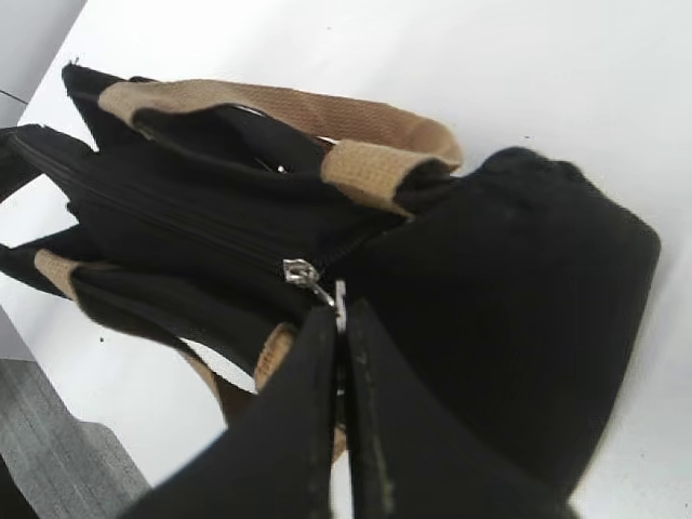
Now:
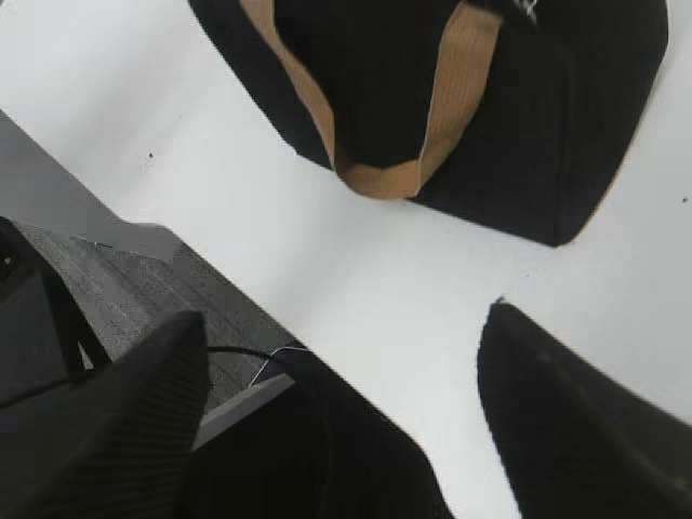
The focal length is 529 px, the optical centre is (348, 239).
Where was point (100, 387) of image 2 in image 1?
on the gripper
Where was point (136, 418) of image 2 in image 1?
on the gripper
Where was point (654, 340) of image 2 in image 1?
out of view
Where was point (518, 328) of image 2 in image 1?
on the gripper
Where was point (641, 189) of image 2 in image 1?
[648, 444]
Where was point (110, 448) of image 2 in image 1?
on the gripper
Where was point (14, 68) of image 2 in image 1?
out of view
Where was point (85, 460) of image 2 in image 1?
on the gripper
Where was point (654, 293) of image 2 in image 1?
out of view
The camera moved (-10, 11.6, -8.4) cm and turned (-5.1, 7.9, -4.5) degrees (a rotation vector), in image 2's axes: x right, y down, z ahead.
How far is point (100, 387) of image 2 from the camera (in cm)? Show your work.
Match in image 1: it moves with the camera, so can't triangulate
Estimated depth ≈ 8.6 cm
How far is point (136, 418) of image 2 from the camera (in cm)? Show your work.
Match in image 1: it moves with the camera, so can't triangulate
Estimated depth ≈ 8.5 cm
